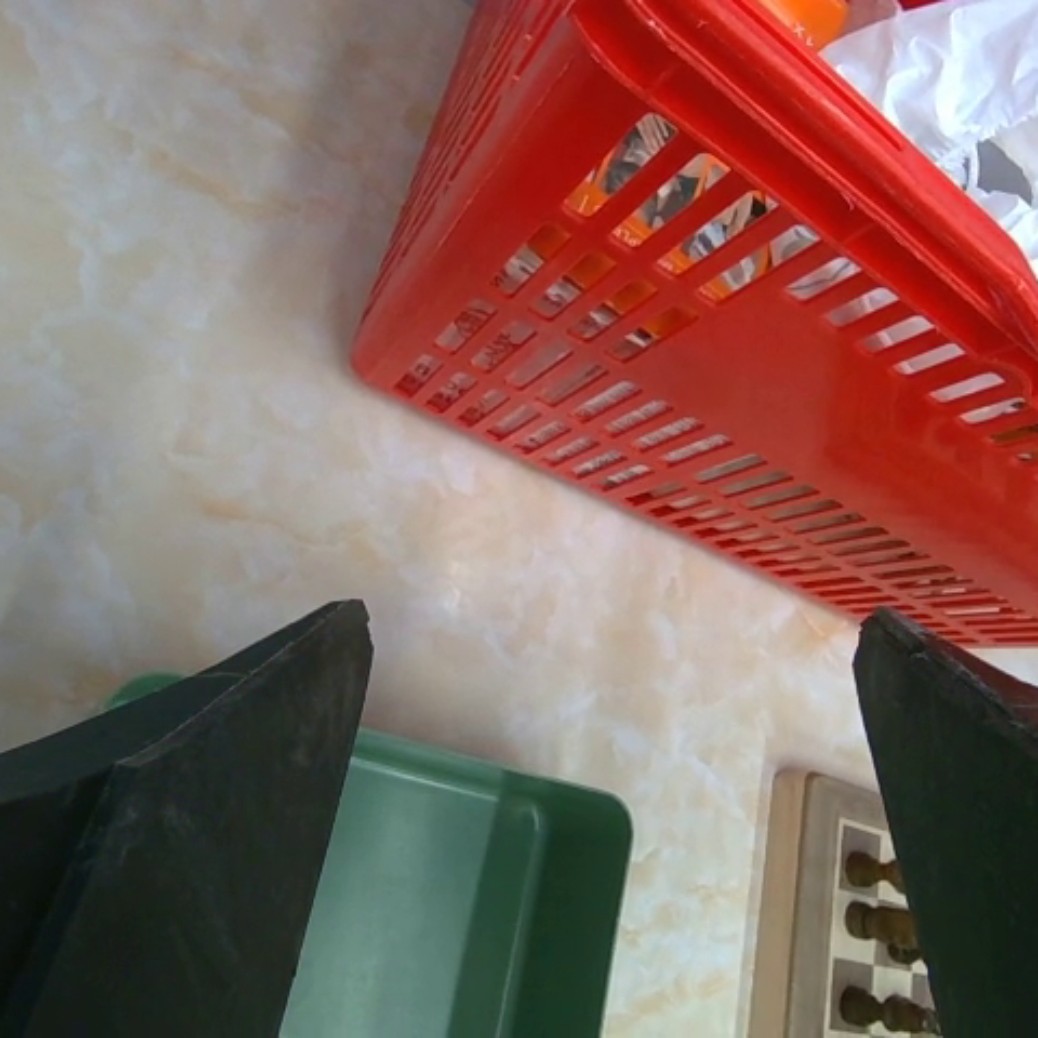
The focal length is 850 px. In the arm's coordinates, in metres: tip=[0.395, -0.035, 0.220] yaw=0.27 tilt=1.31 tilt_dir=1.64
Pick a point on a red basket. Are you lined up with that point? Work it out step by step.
Red basket: at (928, 455)
Going straight down, the gripper lands at: (276, 738)
Error right in the picture: about 0.161 m
Error up in the picture: about 0.091 m
Picture right, in the arm's axes = (cos(yaw), sin(yaw)) = (cos(0.27), sin(0.27)) = (0.964, 0.267)
Picture up, in the arm's axes = (-sin(yaw), cos(yaw)) = (-0.267, 0.964)
Move = error right * picture right + error up * picture up = 0.161 * (0.964, 0.267) + 0.091 * (-0.267, 0.964) = (0.131, 0.131) m
Goal = tip + move = (0.395, -0.035) + (0.131, 0.131) = (0.526, 0.096) m
Length of the move = sqrt(0.131^2 + 0.131^2) = 0.185 m
Lined up (within 0.02 m)? 0.185 >= 0.02, so no
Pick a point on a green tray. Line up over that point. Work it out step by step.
Green tray: at (472, 876)
Going straight down, the gripper lands at: (276, 738)
Error right in the picture: about 0.083 m
Error up in the picture: about -0.047 m
Picture right, in the arm's axes = (cos(yaw), sin(yaw)) = (cos(0.27), sin(0.27)) = (0.964, 0.267)
Picture up, in the arm's axes = (-sin(yaw), cos(yaw)) = (-0.267, 0.964)
Move = error right * picture right + error up * picture up = 0.083 * (0.964, 0.267) + (-0.047) * (-0.267, 0.964) = (0.093, -0.023) m
Goal = tip + move = (0.395, -0.035) + (0.093, -0.023) = (0.488, -0.058) m
Length of the move = sqrt(0.093^2 + (-0.023)^2) = 0.096 m
Lined up before the move (within 0.02 m)? 0.096 >= 0.02, so no
